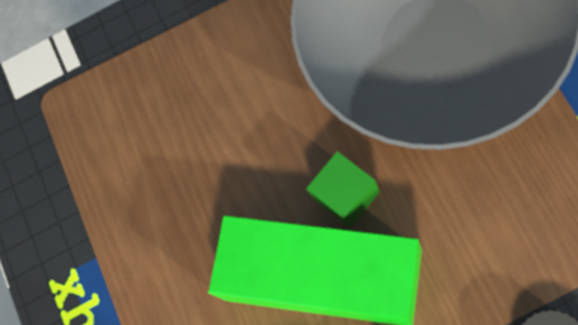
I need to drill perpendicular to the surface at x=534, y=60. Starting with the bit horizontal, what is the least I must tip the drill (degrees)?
48 degrees

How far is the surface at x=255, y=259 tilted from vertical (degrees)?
90 degrees

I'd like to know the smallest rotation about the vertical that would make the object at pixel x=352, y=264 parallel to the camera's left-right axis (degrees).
10 degrees

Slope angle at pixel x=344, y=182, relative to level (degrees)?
0 degrees

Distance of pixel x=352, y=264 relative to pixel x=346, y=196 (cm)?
4.8 cm

